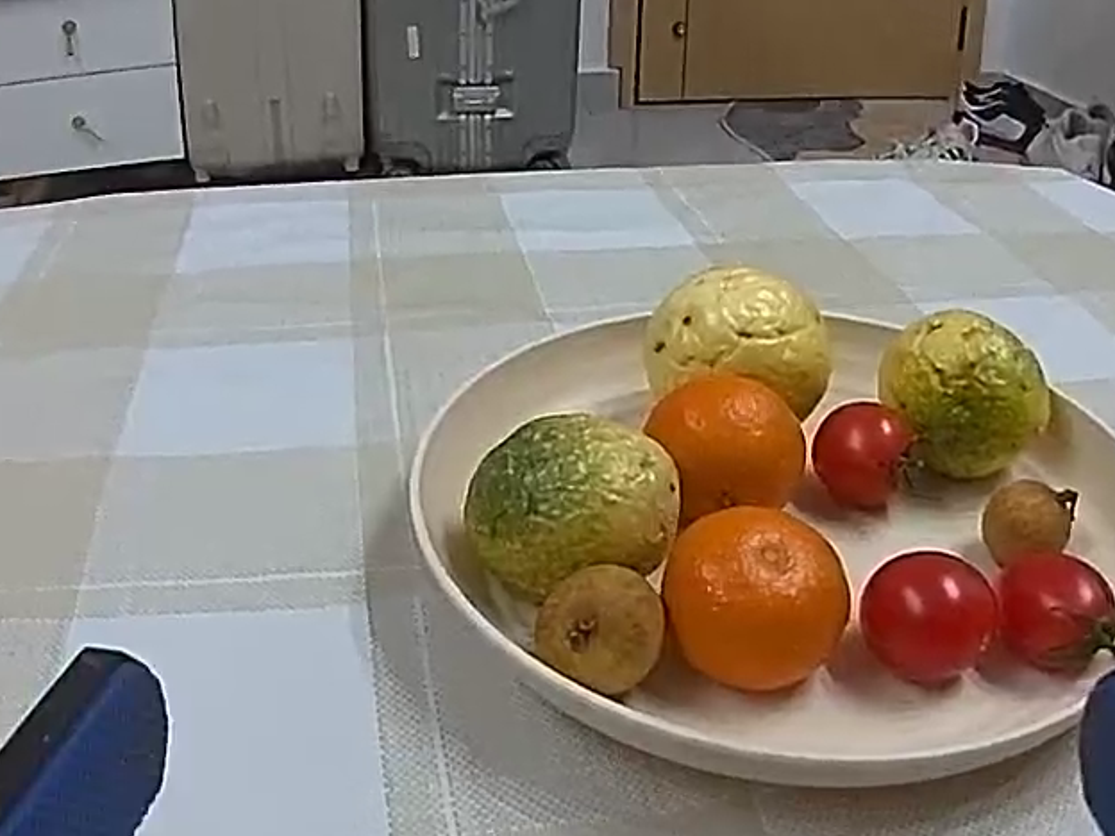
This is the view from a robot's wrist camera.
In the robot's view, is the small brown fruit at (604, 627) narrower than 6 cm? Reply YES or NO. YES
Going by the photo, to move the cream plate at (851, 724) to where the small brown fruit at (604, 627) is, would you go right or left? Left
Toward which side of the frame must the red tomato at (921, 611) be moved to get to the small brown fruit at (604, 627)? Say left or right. Left
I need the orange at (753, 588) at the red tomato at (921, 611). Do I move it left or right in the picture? Right
